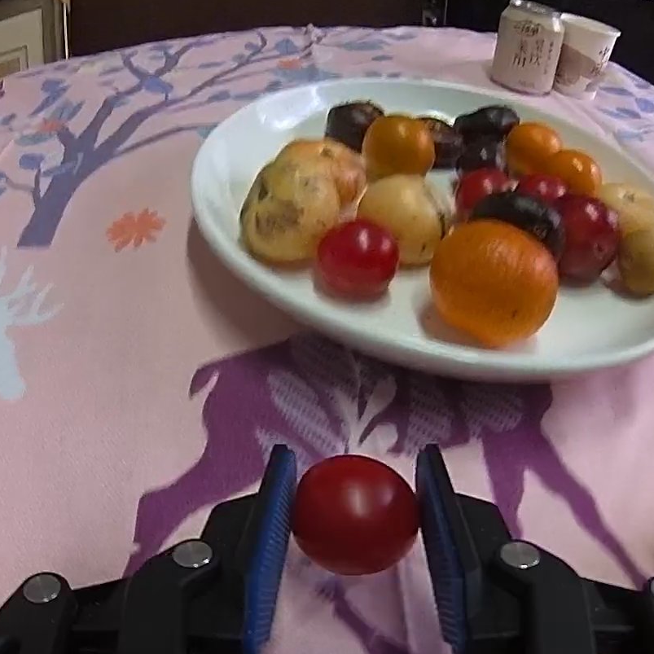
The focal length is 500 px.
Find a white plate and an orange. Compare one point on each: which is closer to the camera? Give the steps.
White plate: pixel (594, 328), depth ≈ 19.8 cm
Orange: pixel (493, 281), depth ≈ 15.9 cm
Depths: 15.9 < 19.8
Closer: orange
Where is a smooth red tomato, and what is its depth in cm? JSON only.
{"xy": [353, 508], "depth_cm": 10.6}
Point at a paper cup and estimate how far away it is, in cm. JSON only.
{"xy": [589, 41], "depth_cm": 40.1}
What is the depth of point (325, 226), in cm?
18.8
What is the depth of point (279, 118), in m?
0.271
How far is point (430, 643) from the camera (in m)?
0.120
